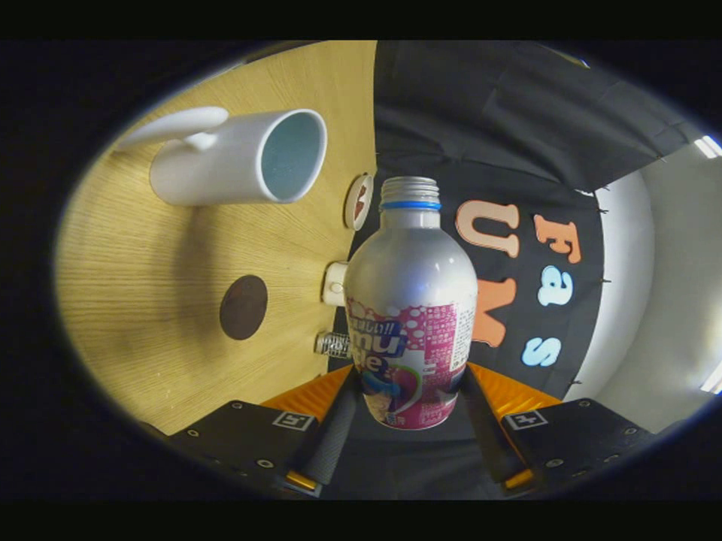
Q1. Along the viewing direction, how far away is the spot at (424,279) (cm)?
A1. 9.5cm.

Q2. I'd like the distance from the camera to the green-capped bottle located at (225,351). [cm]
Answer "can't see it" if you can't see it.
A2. can't see it

Q3. From the viewpoint of this shot, is the spot at (420,288) under 6cm away? Answer yes or no.
A3. No.

Q4. The bottle located at (409,300) is how far from the camera (cm)? Answer "can't see it" if you can't see it.
A4. 9.5cm.

